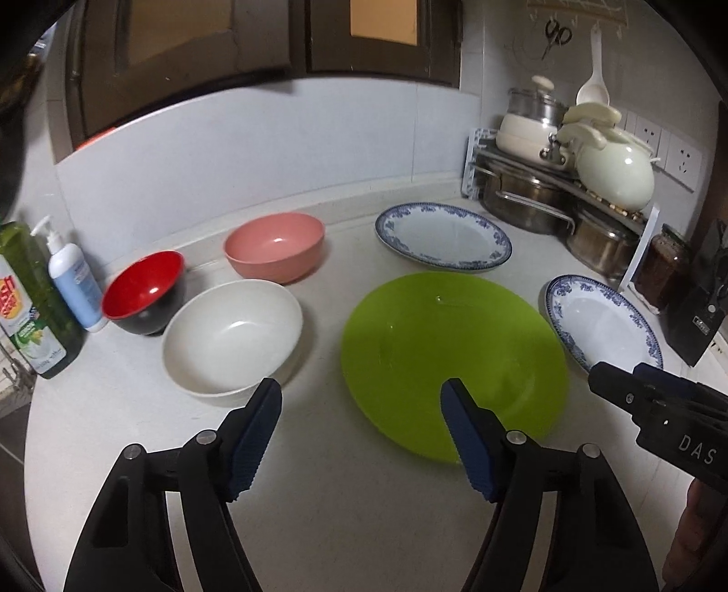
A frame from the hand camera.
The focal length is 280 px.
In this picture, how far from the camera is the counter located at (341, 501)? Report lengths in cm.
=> Looks like 15.5 centimetres.
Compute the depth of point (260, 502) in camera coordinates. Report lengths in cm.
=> Estimated at 15.0 centimetres.
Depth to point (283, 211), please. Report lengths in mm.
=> Roughly 385 millimetres.
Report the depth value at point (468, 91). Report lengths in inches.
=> Looks like 17.0 inches.
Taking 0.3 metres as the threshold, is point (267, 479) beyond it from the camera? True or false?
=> False.
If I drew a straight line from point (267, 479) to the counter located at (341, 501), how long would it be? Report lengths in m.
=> ~0.055 metres
